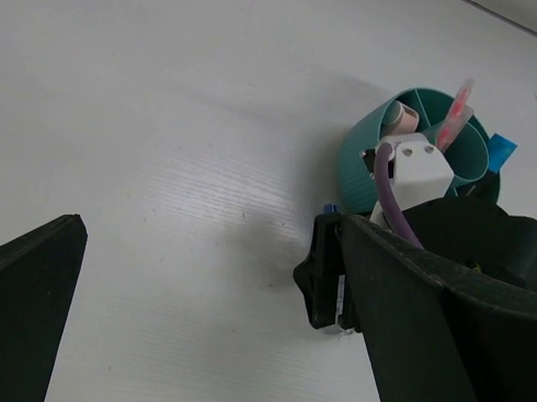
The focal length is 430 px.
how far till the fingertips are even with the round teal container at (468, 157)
191 mm
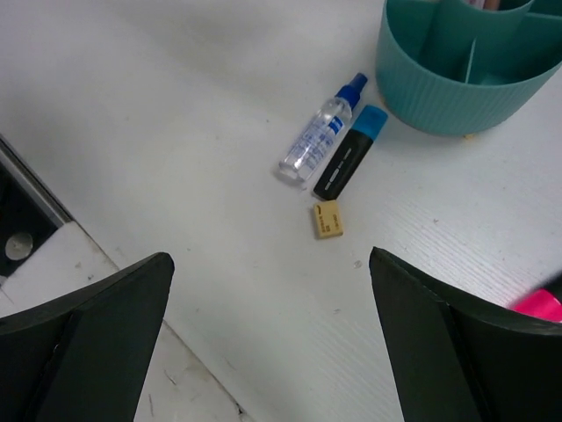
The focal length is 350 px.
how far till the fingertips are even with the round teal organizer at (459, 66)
199 mm
